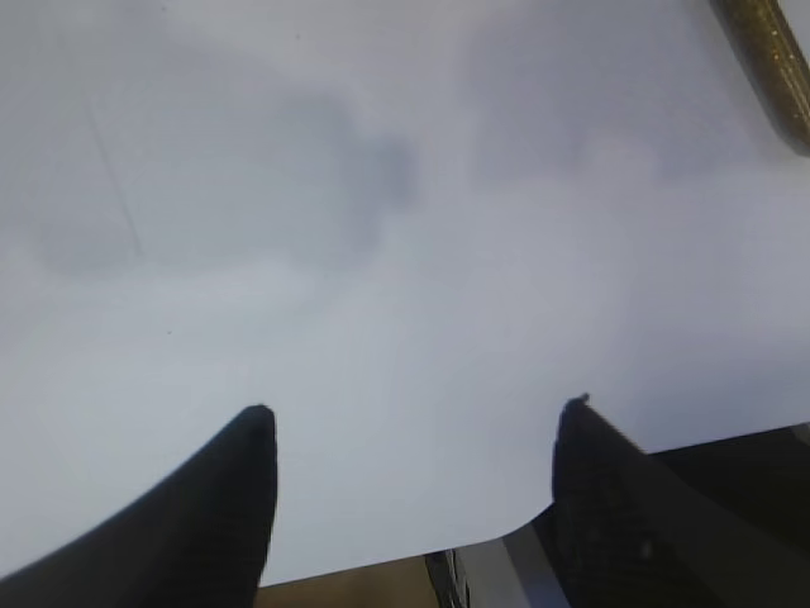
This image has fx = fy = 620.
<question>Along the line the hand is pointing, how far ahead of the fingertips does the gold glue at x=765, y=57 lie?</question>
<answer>113 mm.</answer>
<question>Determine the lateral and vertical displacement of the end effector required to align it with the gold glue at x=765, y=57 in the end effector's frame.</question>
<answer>Right: 112 mm / up: 68 mm.</answer>
